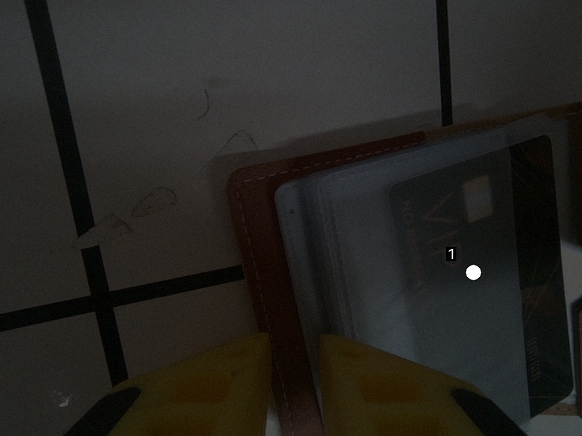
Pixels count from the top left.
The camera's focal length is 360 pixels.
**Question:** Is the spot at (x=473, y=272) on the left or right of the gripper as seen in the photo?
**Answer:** right

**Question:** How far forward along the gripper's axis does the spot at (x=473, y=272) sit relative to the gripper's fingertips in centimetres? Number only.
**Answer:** 1.2

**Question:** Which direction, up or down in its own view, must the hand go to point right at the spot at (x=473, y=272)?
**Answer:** up

